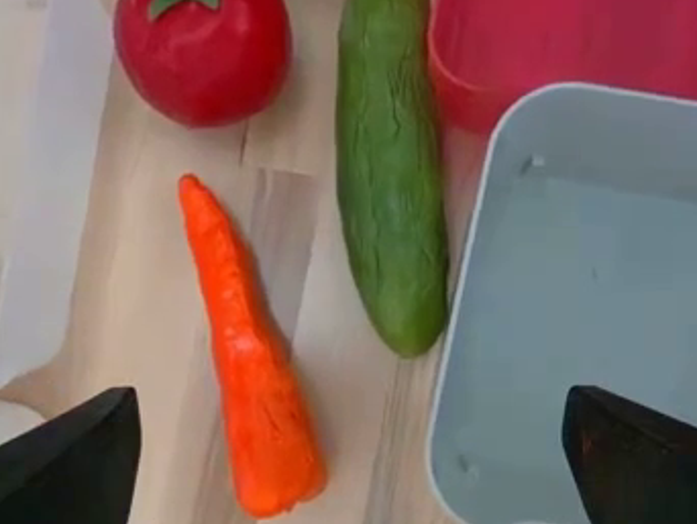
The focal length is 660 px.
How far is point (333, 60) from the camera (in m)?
0.289
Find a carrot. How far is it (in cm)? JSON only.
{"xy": [278, 465], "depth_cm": 24.7}
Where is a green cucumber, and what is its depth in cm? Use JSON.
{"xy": [388, 129], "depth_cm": 24.3}
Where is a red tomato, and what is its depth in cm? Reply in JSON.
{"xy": [206, 56], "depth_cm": 23.6}
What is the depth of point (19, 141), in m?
0.306
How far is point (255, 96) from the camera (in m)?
0.256
